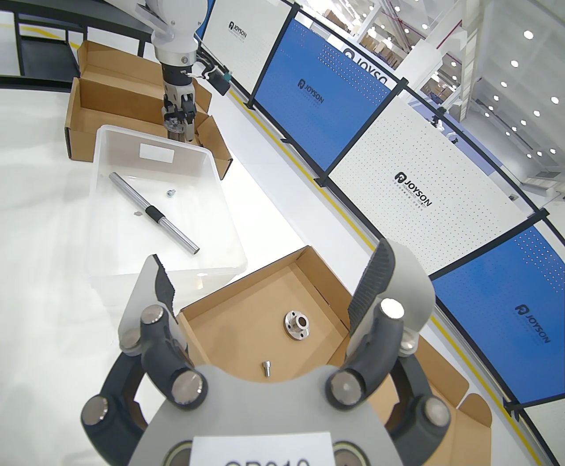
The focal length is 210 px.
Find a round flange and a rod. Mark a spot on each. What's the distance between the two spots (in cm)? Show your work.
Round flange: at (297, 324), depth ≈ 37.3 cm
Rod: at (120, 183), depth ≈ 37.5 cm
Difference in the image plane ≈ 40.5 cm
Depth difference = 37.5 - 37.3 = 0.2 cm
Straight-line distance = √(difference in the image plane² + depth difference²) = √(40.5² + 0.2²) = 40.5 cm
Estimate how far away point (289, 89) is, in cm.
139.7
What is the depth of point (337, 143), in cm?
133.6
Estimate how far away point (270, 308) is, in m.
0.382
